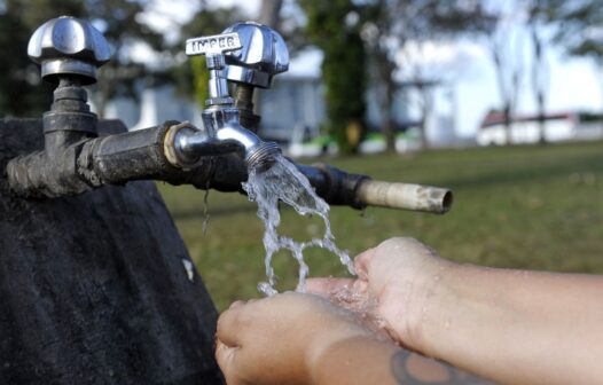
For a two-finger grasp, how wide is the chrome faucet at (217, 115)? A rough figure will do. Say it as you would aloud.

Eighty-seven millimetres.

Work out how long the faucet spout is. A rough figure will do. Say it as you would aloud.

Eighty-four millimetres.

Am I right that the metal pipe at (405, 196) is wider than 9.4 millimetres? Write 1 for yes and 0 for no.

1

